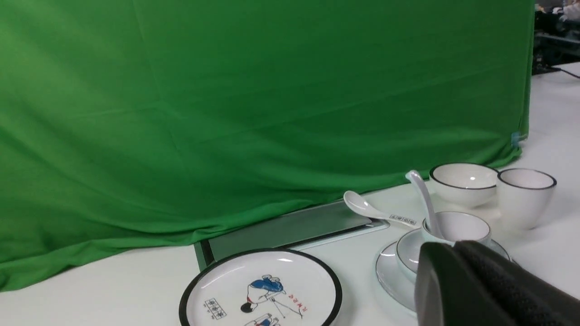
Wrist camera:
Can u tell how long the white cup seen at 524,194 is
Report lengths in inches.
4

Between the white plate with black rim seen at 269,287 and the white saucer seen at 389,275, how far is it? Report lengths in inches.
6

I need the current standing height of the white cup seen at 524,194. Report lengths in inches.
3

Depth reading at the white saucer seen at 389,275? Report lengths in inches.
20

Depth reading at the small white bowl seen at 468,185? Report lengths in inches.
28

